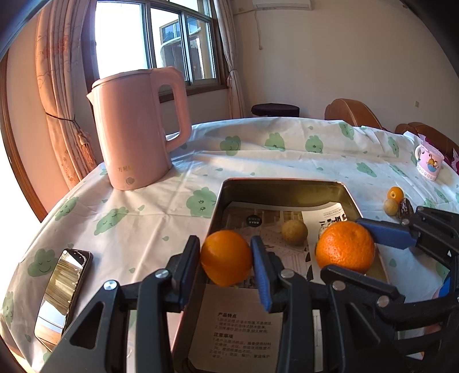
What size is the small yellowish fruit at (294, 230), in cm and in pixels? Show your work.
Real size: about 2.7 cm
Edge pixels: (294, 219), (294, 246)
Size in pixels = 246 - 219 = 27 px
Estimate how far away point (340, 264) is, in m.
0.086
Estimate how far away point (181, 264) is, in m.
0.084
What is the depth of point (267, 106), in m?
1.903
